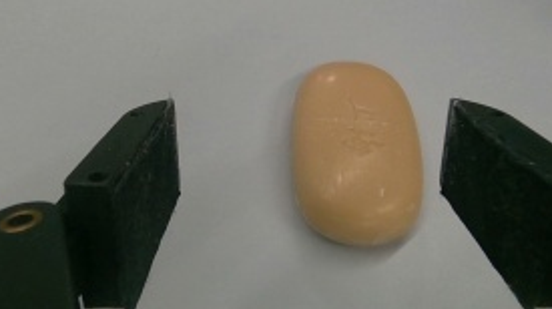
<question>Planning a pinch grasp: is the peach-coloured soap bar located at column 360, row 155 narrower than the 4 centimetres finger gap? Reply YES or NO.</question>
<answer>NO</answer>
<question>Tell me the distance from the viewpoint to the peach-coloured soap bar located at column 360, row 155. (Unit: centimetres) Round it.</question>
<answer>approximately 18 centimetres</answer>
